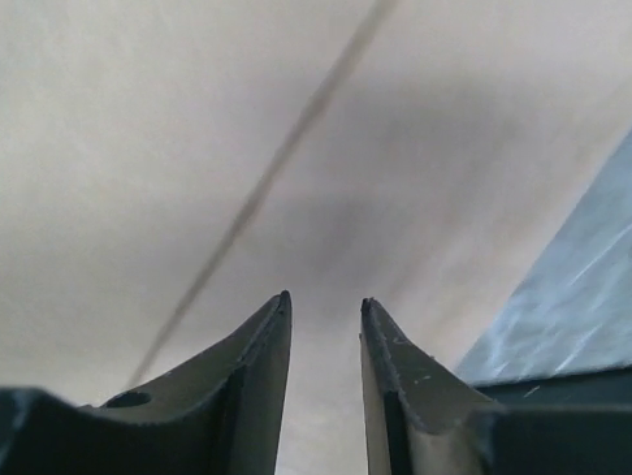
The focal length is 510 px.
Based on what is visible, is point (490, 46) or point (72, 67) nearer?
point (72, 67)

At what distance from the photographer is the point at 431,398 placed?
76 millimetres

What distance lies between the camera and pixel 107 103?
171 mm

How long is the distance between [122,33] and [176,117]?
30mm

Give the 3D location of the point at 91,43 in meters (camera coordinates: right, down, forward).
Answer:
(-0.070, -0.061, 0.164)

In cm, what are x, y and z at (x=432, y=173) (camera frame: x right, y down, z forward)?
(4.8, -2.6, 20.8)

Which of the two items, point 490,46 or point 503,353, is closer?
point 490,46

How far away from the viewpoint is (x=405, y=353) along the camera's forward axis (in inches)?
3.89

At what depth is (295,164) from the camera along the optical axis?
193 millimetres

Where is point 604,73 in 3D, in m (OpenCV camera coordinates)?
(0.123, -0.070, 0.211)

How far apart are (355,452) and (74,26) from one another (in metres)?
0.215

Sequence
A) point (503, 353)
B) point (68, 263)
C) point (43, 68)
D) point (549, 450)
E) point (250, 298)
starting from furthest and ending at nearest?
point (503, 353) → point (250, 298) → point (68, 263) → point (43, 68) → point (549, 450)

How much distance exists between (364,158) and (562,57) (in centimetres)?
9.3

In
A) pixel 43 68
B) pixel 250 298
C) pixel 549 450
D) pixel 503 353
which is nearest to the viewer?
pixel 549 450

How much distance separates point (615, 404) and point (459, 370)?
11.7 centimetres

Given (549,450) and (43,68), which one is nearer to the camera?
(549,450)

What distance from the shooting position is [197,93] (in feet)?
0.578

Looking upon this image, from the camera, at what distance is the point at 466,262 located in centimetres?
22.7

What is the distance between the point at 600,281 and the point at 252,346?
218 mm

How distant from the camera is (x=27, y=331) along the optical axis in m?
0.191

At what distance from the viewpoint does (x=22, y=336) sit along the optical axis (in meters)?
0.192

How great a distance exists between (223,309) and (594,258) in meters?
0.182

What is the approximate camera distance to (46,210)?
0.178 meters
